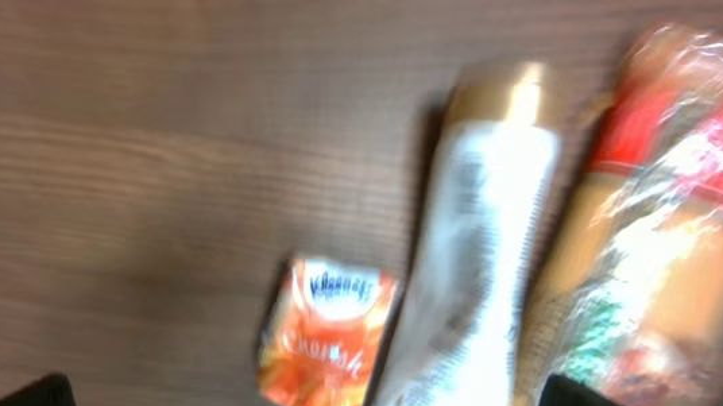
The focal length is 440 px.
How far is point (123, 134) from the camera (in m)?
0.220
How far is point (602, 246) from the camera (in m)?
0.204
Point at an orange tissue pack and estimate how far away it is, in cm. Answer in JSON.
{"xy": [323, 335], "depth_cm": 20.0}
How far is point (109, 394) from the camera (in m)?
0.231
